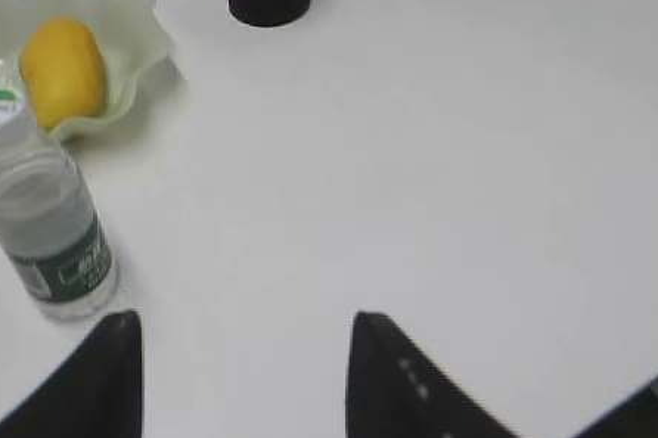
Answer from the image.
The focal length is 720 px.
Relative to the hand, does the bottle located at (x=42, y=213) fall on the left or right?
Left!

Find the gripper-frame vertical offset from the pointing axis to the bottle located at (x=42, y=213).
8.6cm down.

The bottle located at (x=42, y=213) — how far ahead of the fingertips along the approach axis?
26.0cm forward.

